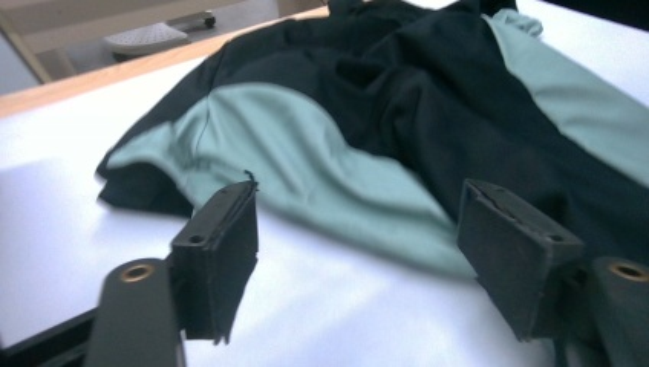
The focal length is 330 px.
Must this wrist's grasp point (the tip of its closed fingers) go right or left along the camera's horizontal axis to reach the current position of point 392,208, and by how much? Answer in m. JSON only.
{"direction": "right", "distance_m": 0.028}

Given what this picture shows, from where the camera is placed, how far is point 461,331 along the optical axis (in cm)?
15.3

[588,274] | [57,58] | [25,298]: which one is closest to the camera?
[588,274]

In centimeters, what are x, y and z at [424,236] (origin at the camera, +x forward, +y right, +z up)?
(17.8, 5.3, -2.8)

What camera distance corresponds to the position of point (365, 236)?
0.184m

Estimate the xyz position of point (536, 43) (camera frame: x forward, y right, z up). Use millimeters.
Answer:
(262, 168, 112)

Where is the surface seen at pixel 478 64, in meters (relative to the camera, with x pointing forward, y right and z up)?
(0.251, 0.116, 0.090)

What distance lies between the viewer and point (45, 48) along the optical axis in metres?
1.093

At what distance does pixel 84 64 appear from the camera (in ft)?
5.432

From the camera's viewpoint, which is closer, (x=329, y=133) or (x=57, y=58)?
(x=329, y=133)

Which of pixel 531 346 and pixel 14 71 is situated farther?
pixel 14 71

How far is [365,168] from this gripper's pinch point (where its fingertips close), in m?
0.093

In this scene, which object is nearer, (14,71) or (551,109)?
(551,109)

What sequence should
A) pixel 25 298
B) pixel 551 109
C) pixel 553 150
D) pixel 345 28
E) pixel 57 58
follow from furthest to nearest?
pixel 57 58 > pixel 345 28 > pixel 551 109 > pixel 553 150 > pixel 25 298

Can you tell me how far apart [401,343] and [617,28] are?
1.366ft

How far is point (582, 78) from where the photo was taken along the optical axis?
234mm

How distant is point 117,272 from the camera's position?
2.61 inches

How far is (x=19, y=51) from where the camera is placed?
1.037 meters

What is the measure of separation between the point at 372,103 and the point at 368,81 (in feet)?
0.076

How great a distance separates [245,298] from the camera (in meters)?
0.168

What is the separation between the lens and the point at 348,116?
0.219 metres

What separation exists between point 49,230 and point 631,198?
1.123ft

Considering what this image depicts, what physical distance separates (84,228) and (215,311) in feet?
0.597

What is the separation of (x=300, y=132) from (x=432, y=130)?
8.5 cm

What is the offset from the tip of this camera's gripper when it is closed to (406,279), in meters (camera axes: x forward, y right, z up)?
(0.058, 0.032, -0.042)

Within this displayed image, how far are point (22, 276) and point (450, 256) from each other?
0.767 ft

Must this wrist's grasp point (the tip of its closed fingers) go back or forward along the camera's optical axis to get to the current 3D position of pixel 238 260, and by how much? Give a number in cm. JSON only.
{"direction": "back", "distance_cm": 3.0}
